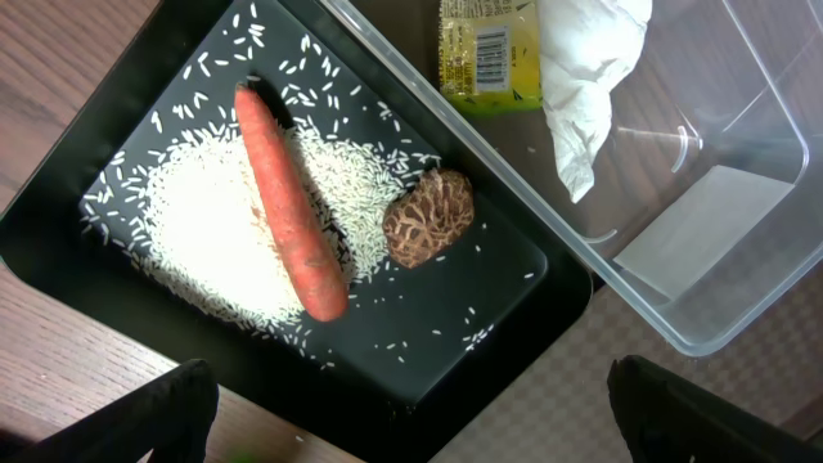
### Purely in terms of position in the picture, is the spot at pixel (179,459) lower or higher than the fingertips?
The spot at pixel (179,459) is lower in the picture.

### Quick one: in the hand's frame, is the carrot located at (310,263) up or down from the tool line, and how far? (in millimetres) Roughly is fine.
It's 44 millimeters down.

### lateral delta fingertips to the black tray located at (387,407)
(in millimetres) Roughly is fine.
19 millimeters left.

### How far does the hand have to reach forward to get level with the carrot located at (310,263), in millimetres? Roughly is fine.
127 millimeters along the approach axis.

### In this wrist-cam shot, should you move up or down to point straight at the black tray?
Down, in the camera frame.

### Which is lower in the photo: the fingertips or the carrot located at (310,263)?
In the photo, the fingertips appear lower than the carrot located at (310,263).

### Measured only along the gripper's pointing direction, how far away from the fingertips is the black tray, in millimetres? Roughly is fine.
Roughly 150 millimeters.

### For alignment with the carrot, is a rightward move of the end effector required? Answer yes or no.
no

